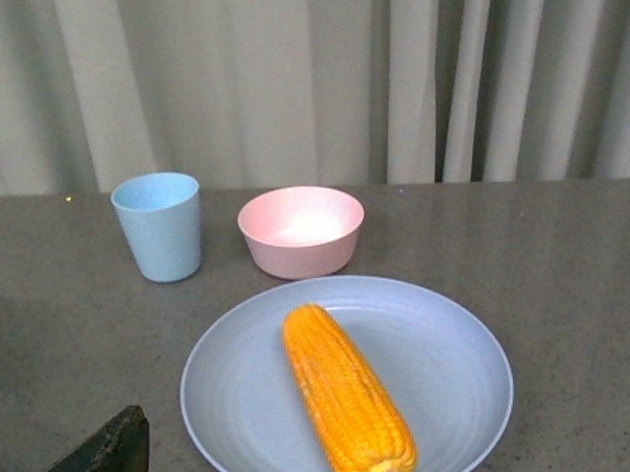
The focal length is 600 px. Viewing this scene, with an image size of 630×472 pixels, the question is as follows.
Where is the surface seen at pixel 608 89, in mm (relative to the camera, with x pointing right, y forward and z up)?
(351, 712, 175)

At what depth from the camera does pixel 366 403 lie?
13.91 inches

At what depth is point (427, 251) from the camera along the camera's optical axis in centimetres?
60.0

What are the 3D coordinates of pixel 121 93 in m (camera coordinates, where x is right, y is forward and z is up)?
(-0.211, 0.676, 0.154)

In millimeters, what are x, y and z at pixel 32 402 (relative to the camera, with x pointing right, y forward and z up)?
(-204, 432, -120)

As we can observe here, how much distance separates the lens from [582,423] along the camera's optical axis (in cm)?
39.1

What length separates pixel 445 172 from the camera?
0.74 m

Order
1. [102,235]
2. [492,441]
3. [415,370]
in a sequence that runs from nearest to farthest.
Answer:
1. [492,441]
2. [415,370]
3. [102,235]

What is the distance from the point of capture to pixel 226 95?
0.71 metres

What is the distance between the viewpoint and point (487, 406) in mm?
386

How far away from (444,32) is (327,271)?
0.30 metres

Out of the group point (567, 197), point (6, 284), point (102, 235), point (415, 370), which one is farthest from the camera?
point (567, 197)

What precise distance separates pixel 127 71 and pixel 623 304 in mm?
548

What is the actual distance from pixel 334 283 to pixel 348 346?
10.6 centimetres

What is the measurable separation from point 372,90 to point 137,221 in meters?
0.33

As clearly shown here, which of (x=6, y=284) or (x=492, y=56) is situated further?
(x=492, y=56)

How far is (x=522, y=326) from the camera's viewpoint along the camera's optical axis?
0.49 meters

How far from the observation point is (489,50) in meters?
0.67

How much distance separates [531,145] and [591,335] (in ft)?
1.07

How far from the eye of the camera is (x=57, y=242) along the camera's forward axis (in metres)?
0.64

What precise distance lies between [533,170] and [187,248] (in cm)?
44.5

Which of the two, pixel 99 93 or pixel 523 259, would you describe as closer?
pixel 523 259

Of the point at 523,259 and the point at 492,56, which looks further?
the point at 492,56
